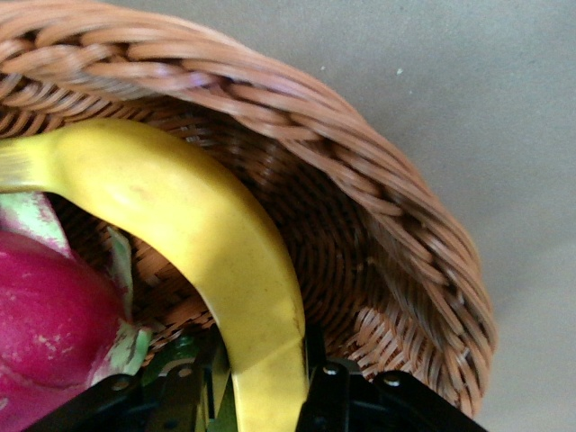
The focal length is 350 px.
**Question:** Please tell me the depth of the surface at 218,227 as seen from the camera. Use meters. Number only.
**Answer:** 0.117

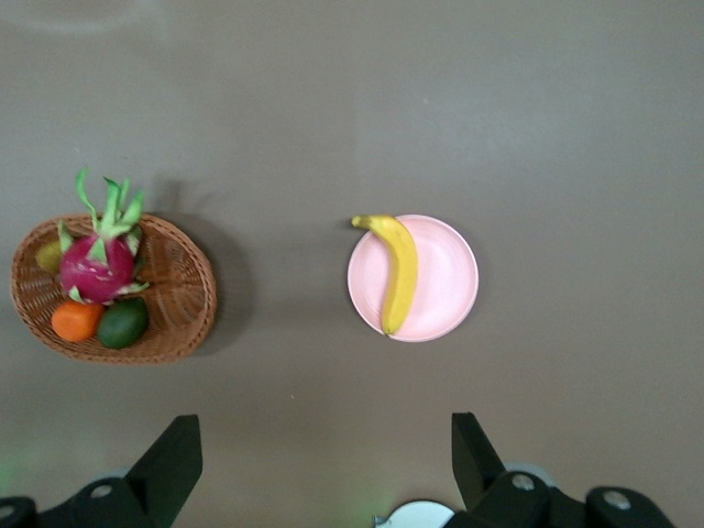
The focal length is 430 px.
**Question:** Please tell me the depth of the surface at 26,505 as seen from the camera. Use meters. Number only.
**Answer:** 0.097

